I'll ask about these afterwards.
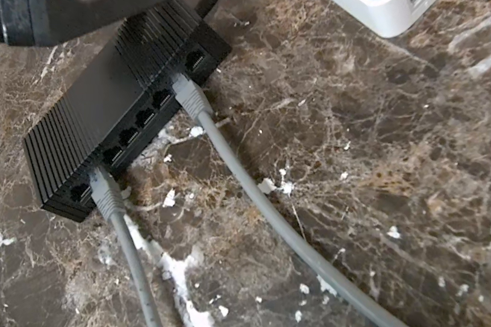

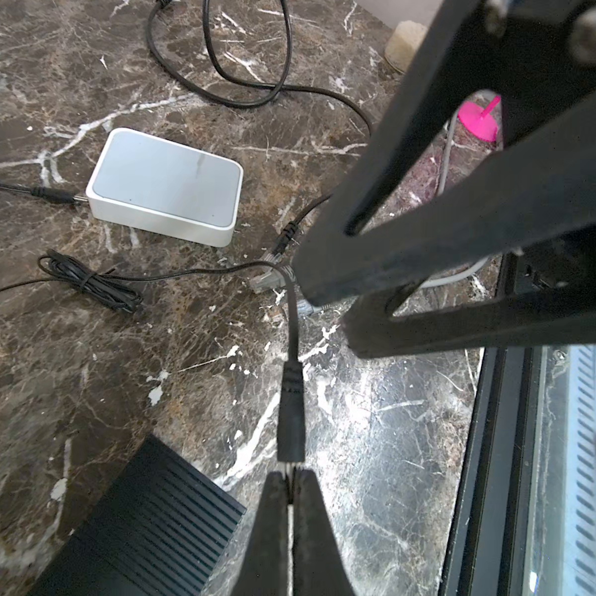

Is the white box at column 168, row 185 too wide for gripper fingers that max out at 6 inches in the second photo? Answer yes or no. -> No.
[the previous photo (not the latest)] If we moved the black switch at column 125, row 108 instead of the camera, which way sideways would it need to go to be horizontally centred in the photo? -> right
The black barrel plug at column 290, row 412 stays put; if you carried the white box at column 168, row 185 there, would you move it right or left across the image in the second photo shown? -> right
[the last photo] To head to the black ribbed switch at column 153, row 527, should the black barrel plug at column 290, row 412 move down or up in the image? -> down
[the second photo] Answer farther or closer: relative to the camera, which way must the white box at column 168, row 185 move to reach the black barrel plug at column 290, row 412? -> closer
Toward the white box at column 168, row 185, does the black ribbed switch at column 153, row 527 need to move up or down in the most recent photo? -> up
